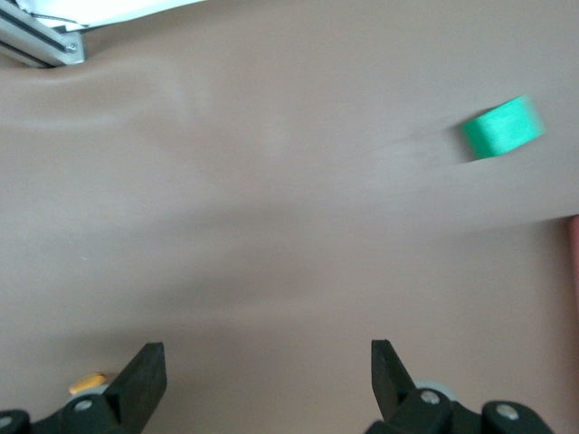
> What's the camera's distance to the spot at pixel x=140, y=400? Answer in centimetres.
12.4 centimetres.
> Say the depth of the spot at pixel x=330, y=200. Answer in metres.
0.447 metres.
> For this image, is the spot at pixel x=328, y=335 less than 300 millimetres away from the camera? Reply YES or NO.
NO.
